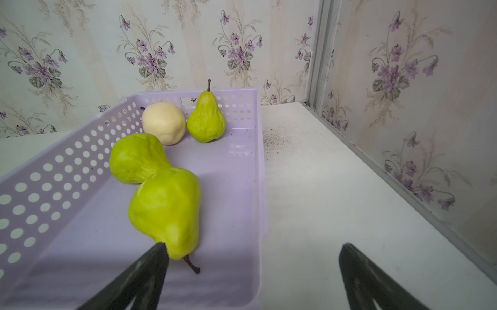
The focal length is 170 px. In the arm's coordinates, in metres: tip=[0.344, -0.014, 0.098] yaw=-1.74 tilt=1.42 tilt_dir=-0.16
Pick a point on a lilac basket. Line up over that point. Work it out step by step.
Lilac basket: pixel (53, 175)
Going straight down, the gripper lands: below the image
Offset right in the image ≈ -0.235 m
Offset up in the image ≈ 0.104 m
Image right, in the arm's axes = (cos(yaw), sin(yaw)) = (cos(-1.74), sin(-1.74)) = (-0.168, -0.986)
Image up, in the arm's axes = (-sin(yaw), cos(yaw)) = (0.986, -0.168)
Move = offset right × image right + offset up × image up = -0.235 × (-0.168, -0.986) + 0.104 × (0.986, -0.168) = (0.142, 0.214) m
Goal = tip + move = (0.344, -0.014) + (0.142, 0.214) = (0.486, 0.200) m
Length of the move = √(0.142² + 0.214²) = 0.257 m
Lined up before moving (within 0.02 m)? 0.257 ≥ 0.02, so no
